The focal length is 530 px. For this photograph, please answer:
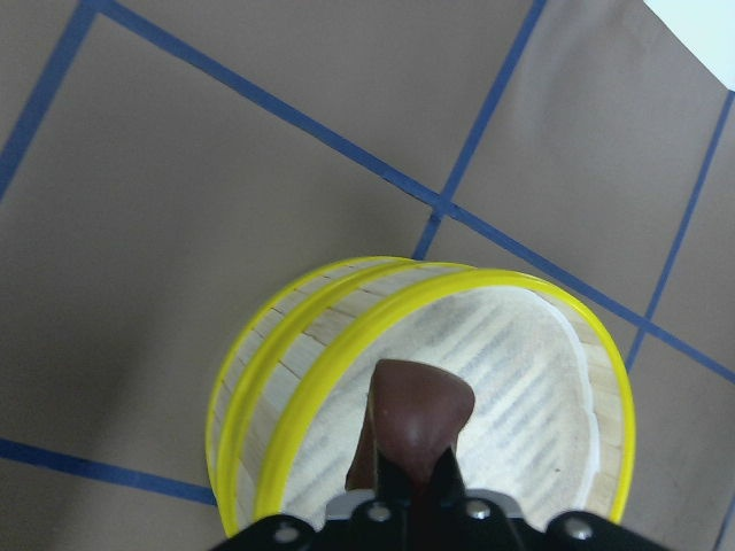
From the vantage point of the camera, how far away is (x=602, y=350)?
30.1cm

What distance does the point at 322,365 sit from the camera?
0.749 ft

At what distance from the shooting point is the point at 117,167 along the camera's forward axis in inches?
11.52

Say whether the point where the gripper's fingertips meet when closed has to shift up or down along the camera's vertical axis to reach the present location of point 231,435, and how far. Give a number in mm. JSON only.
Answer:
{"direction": "down", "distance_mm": 24}

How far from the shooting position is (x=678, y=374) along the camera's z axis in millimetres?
507

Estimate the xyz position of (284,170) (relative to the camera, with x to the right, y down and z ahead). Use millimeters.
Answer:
(-55, -65, 331)

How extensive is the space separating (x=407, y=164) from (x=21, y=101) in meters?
0.23

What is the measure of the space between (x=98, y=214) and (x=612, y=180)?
1.273 feet

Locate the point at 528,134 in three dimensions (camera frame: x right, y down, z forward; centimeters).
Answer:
(11.9, -10.7, 40.6)

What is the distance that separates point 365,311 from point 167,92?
17.3 centimetres

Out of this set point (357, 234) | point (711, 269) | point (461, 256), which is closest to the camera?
point (357, 234)

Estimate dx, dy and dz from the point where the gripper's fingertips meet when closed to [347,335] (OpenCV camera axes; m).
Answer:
(-0.023, -0.031, 0.074)

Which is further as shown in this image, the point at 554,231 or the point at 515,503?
the point at 554,231

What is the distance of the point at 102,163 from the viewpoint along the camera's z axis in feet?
0.95

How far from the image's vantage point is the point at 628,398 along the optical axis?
0.994ft

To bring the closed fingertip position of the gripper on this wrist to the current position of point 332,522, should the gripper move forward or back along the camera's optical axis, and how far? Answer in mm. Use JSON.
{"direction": "back", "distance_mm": 44}

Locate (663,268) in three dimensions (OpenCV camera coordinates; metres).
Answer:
(0.265, -0.006, 0.483)

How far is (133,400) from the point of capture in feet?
1.01

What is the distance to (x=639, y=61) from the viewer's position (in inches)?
17.54

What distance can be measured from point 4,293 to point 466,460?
0.27 metres

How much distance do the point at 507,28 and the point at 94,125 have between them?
0.940ft

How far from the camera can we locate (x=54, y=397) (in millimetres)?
291

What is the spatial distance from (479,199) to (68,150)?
0.872ft

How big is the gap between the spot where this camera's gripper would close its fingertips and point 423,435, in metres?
0.03

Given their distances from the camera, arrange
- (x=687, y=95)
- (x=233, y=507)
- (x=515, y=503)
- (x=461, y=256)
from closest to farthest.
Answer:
(x=515, y=503), (x=233, y=507), (x=461, y=256), (x=687, y=95)

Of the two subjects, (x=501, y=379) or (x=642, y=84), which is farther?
(x=642, y=84)
